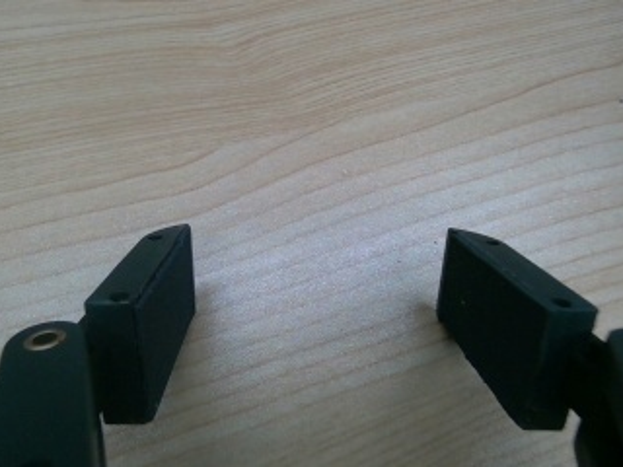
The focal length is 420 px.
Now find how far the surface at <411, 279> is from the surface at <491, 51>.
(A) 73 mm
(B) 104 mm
B
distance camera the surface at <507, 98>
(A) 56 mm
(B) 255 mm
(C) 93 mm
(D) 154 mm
D
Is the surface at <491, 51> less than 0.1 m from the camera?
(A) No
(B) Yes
A
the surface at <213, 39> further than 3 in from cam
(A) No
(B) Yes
B
